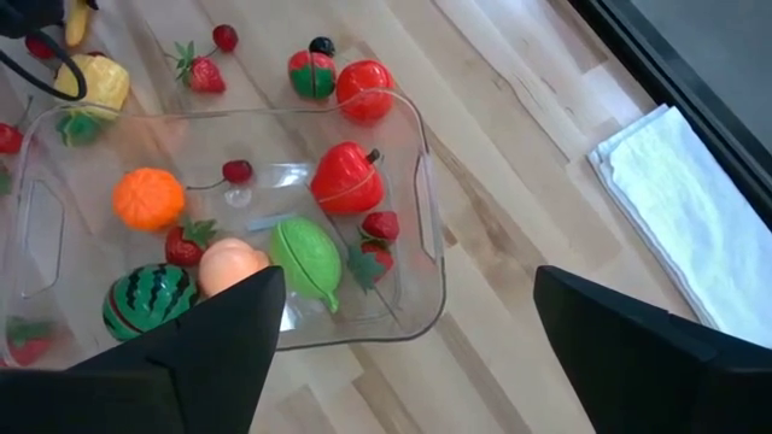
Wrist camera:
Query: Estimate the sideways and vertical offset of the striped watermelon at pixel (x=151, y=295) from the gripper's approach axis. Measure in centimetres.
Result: Go 17.0cm to the left and 8.9cm down.
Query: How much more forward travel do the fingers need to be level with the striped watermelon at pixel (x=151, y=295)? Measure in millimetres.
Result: Estimated 134mm.
